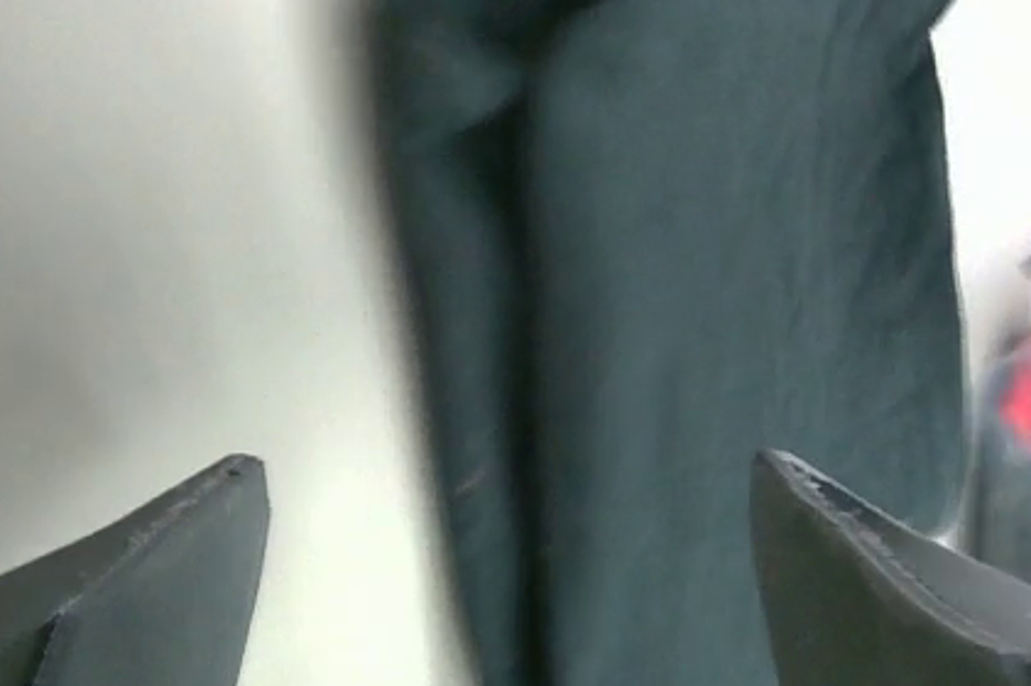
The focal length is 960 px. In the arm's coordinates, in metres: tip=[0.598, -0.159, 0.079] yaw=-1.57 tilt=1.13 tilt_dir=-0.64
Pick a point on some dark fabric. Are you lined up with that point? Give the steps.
Dark fabric: at (667, 155)
Going straight down, the gripper lands at: (301, 444)
Gap right in the picture ≈ 0.114 m
Gap up in the picture ≈ 0.065 m
Picture right, in the arm's axes = (cos(yaw), sin(yaw)) = (cos(-1.57), sin(-1.57)) = (0.001, -1.000)
Picture up, in the arm's axes = (-sin(yaw), cos(yaw)) = (1.000, 0.001)
Move = gap right * picture right + gap up * picture up = 0.114 * (0.001, -1.000) + 0.065 * (1.000, 0.001) = (0.065, -0.114) m
New position = tip + move = (0.598, -0.159) + (0.065, -0.114) = (0.663, -0.273) m
Distance to move = sqrt(0.065^2 + (-0.114)^2) = 0.131 m
Lined up (within 0.02 m)? 0.131 >= 0.02, so no
